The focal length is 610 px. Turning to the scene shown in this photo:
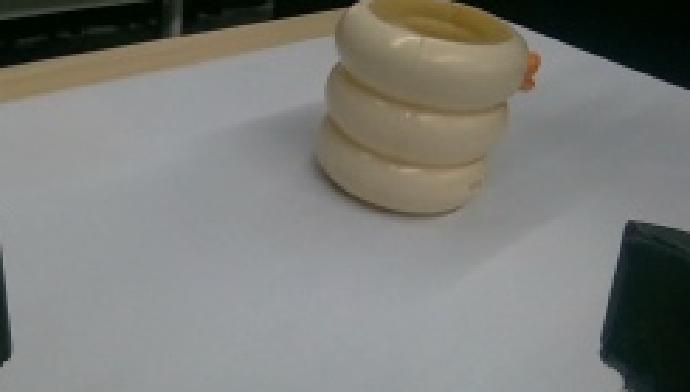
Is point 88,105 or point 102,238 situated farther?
point 88,105

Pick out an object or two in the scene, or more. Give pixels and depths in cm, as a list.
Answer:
- cream holder [421,102]: 31.3 cm

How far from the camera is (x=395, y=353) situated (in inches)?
10.51

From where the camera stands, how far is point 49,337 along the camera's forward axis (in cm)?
23.0

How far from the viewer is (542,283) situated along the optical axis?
0.331 m

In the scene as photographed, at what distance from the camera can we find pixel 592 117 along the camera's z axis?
0.527 m

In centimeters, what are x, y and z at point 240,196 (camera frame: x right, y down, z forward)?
(-5.8, 0.0, 33.7)

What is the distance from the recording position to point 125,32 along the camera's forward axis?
6.863ft

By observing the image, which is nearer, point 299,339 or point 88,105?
point 299,339

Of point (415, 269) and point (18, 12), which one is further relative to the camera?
point (18, 12)

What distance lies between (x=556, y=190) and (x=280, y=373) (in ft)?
0.801

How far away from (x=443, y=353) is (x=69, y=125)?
255 mm

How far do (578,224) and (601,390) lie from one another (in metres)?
0.130

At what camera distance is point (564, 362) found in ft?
0.941

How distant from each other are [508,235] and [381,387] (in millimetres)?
144

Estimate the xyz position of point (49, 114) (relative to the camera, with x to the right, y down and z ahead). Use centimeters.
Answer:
(-18.7, -5.2, 36.4)

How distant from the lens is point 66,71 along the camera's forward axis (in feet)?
1.528

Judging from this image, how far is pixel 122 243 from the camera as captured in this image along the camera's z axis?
0.930ft
